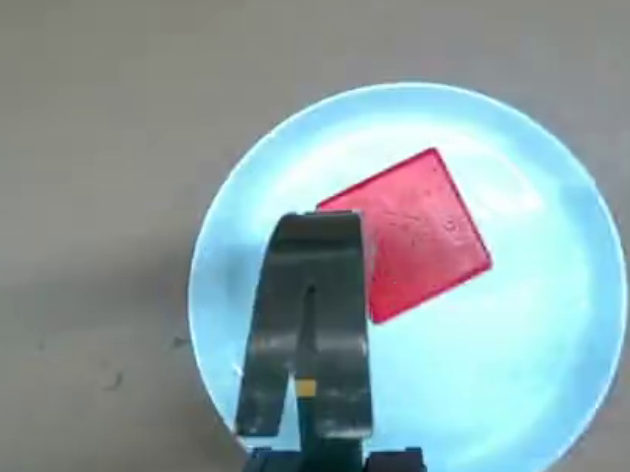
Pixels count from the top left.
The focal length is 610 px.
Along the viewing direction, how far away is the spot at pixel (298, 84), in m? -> Around 0.272 meters
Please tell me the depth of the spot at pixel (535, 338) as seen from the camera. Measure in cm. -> Around 25.9 centimeters
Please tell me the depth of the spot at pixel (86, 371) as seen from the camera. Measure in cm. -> Around 27.7 centimeters
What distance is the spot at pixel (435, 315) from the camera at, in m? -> Around 0.264 meters
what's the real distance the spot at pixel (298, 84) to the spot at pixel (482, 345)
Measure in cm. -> Around 14.1 centimeters
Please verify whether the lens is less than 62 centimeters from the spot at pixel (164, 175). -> Yes
